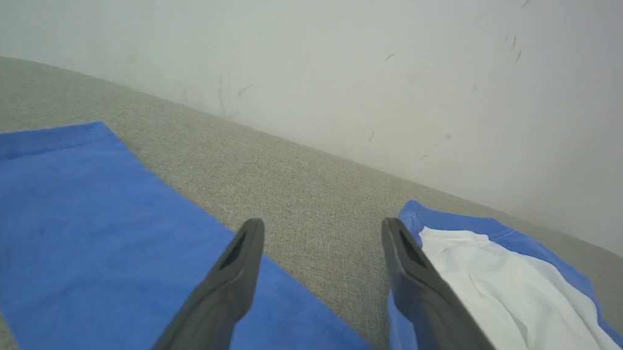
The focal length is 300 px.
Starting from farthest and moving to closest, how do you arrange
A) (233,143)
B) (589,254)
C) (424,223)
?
(589,254) → (233,143) → (424,223)

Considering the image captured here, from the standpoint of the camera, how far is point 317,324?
0.183 metres

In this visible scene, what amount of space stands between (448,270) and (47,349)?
268 millimetres

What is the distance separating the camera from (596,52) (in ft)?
1.360

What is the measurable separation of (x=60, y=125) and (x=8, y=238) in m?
0.141

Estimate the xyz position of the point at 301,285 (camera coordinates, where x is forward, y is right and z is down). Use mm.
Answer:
(205, -7, 76)

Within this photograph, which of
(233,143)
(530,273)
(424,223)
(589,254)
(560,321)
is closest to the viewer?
(560,321)

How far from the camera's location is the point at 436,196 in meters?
0.406

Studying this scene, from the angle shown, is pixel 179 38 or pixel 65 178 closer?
pixel 65 178

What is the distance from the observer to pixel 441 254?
0.267 m

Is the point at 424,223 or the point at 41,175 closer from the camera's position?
the point at 41,175

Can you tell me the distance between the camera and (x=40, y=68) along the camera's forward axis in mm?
378

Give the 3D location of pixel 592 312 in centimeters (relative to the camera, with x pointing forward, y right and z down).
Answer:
(21.7, 22.6, 11.2)

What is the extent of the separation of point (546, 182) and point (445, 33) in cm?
36.1

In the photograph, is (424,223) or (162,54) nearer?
(424,223)

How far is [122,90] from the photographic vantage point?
15.03 inches

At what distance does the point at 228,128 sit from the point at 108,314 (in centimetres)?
25.0

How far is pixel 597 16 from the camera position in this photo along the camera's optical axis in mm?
390

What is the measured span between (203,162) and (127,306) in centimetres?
15.5

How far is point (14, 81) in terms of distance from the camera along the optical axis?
333 mm

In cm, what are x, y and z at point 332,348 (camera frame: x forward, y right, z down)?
(17.3, 1.2, 10.2)

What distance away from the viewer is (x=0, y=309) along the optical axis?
0.497 feet

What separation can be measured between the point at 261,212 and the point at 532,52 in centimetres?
46.5
